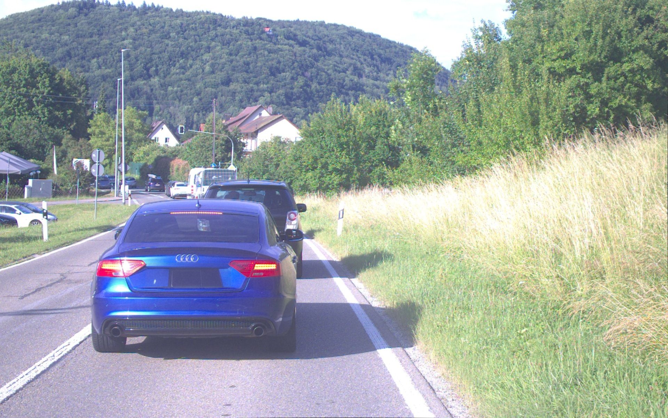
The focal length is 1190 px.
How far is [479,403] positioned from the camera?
8.34m

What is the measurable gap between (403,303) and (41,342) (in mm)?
4826

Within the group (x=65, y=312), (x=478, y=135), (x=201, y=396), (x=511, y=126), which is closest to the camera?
(x=201, y=396)

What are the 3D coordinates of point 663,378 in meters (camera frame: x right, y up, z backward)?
(2.17, -1.13, -7.79)

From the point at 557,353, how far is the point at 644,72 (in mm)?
33587

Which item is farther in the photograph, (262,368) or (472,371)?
(262,368)

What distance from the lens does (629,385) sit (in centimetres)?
772

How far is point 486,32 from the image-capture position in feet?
131

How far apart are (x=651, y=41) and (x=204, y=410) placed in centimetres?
3456

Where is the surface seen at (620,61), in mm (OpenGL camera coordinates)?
(10099, 4959, -41677)

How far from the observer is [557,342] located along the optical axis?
9474 mm

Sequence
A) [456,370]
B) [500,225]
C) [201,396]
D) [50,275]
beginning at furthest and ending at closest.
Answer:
1. [50,275]
2. [500,225]
3. [456,370]
4. [201,396]

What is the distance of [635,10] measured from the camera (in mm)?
40596

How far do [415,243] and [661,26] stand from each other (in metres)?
23.2

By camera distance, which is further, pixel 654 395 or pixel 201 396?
pixel 201 396

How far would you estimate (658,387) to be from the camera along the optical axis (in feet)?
25.6

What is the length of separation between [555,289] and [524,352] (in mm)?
5020

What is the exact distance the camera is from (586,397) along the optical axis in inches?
306

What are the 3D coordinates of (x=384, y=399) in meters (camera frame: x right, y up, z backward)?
(0.38, -1.39, -8.63)

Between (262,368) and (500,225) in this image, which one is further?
(500,225)

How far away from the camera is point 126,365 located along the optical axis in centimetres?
1009

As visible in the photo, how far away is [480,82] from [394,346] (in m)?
28.5

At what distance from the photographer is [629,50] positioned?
135ft
